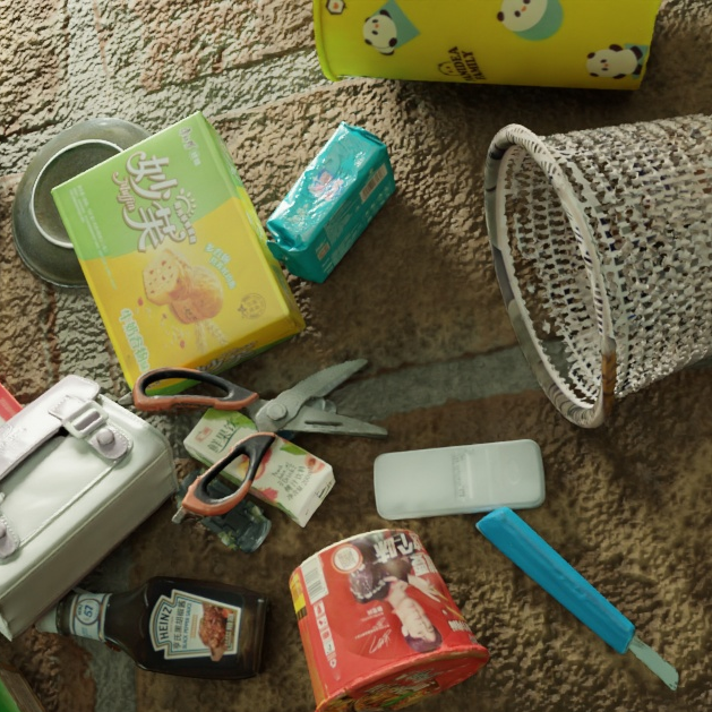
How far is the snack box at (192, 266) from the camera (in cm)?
92.8
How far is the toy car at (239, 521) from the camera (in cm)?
89.2
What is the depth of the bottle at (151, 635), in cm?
86.7
